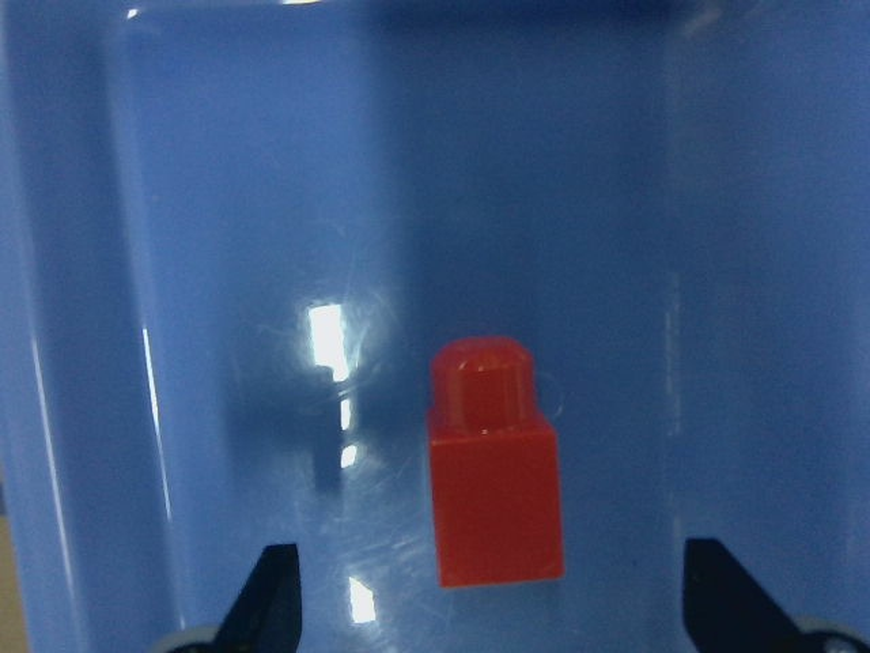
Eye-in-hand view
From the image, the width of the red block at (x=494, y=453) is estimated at 30 mm.
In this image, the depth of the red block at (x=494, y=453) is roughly 151 mm.
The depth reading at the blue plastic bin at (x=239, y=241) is 170 mm.
